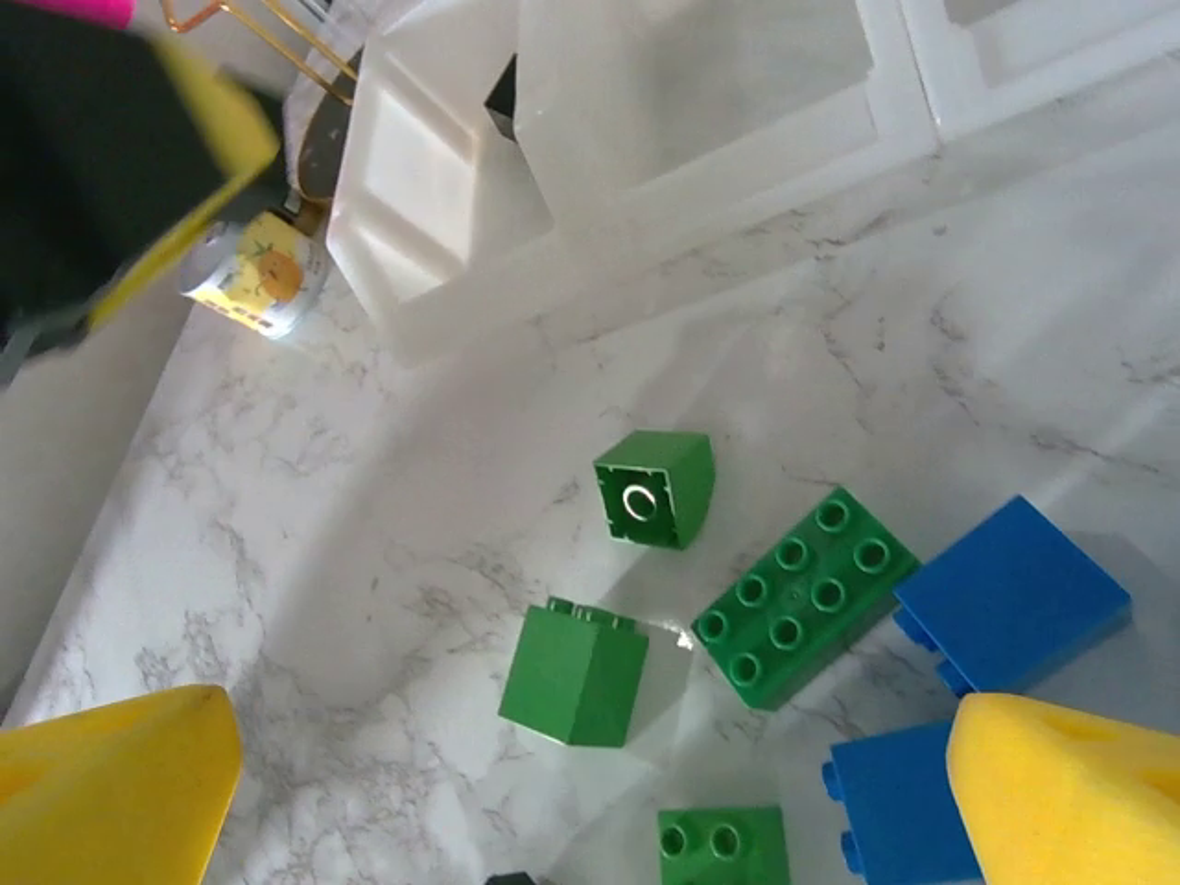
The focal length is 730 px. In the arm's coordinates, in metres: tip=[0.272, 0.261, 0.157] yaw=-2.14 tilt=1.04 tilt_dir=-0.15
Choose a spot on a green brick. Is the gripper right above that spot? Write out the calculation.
Green brick: pixel (817, 590)
Going straight down, the gripper lands at: (859, 770)
Gap right in the picture ≈ -0.006 m
Gap up in the picture ≈ 0.047 m
Picture right, in the arm's axes = (cos(yaw), sin(yaw)) = (cos(-2.14), sin(-2.14)) = (-0.539, -0.842)
Picture up, in the arm's axes = (-sin(yaw), cos(yaw)) = (0.842, -0.539)
Move = gap right · picture right + gap up · picture up = -0.006 · (-0.539, -0.842) + 0.047 · (0.842, -0.539) = (0.043, -0.020) m
Goal = tip + move = (0.272, 0.261) + (0.043, -0.020) = (0.315, 0.241) m
Length of the move = √(0.043² + (-0.020)²) = 0.047 m
Lined up (within 0.02 m)? 0.047 ≥ 0.02, so no
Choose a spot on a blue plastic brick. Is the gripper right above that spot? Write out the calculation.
Blue plastic brick: pixel (1014, 600)
Going straight down, the gripper lands at: (859, 770)
Gap right in the picture ≈ 0.042 m
Gap up in the picture ≈ 0.034 m
Picture right, in the arm's axes = (cos(yaw), sin(yaw)) = (cos(-2.14), sin(-2.14)) = (-0.539, -0.842)
Picture up, in the arm's axes = (-sin(yaw), cos(yaw)) = (0.842, -0.539)
Move = gap right · picture right + gap up · picture up = 0.042 · (-0.539, -0.842) + 0.034 · (0.842, -0.539) = (0.006, -0.054) m
Goal = tip + move = (0.272, 0.261) + (0.006, -0.054) = (0.278, 0.207) m
Length of the move = √(0.006² + (-0.054)²) = 0.054 m
Lined up (within 0.02 m)? 0.054 ≥ 0.02, so no
